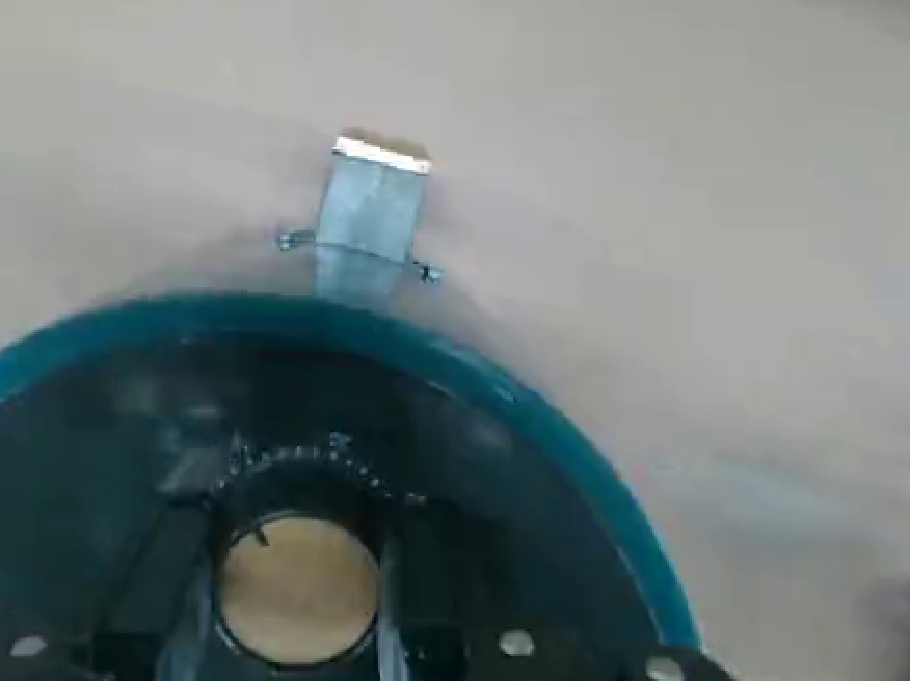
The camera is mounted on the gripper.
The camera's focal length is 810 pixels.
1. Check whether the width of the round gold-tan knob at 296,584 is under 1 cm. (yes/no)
No
